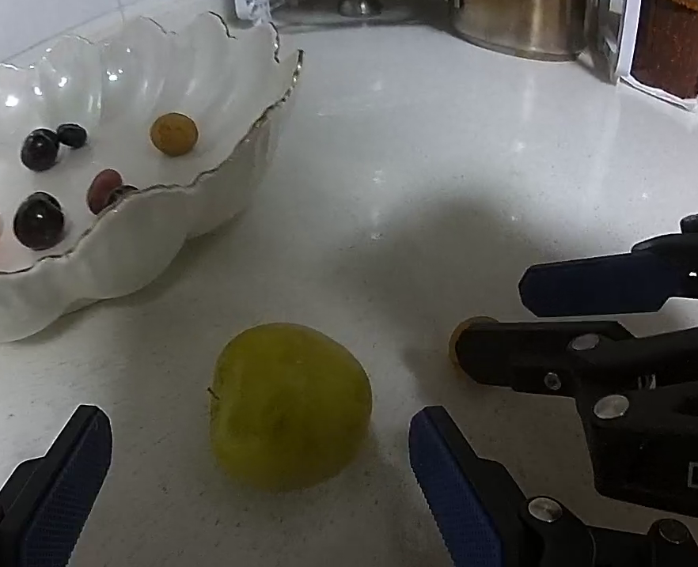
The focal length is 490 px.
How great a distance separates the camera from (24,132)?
27.2 centimetres

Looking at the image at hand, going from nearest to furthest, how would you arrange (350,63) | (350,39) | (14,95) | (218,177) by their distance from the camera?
(218,177)
(14,95)
(350,63)
(350,39)

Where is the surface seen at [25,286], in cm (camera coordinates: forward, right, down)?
(12.2, -9.5, 0.1)

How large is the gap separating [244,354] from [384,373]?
0.062 m

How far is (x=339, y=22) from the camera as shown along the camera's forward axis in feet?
1.568

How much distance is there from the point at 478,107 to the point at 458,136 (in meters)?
0.052

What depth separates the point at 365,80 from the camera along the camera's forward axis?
35.4cm

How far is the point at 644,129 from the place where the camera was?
1.047 ft

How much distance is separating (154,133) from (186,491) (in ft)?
0.643

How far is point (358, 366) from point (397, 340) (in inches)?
1.86

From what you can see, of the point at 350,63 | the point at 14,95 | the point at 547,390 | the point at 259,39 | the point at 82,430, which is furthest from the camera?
the point at 350,63

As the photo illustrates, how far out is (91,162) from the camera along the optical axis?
0.261 m

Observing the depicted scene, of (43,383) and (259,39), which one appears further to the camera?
(259,39)

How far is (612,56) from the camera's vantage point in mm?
370

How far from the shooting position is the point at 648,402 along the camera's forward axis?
73 mm

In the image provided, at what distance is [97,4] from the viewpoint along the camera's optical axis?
1.152ft

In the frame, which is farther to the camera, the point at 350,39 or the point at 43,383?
the point at 350,39

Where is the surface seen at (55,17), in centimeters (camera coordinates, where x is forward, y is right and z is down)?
(31.9, -24.3, -23.5)

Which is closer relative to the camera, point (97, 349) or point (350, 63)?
point (97, 349)

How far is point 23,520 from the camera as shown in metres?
0.061

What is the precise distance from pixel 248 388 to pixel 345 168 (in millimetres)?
172

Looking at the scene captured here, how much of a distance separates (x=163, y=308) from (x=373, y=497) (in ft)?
0.371

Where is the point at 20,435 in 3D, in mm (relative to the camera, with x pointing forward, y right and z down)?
(143, -118, 57)
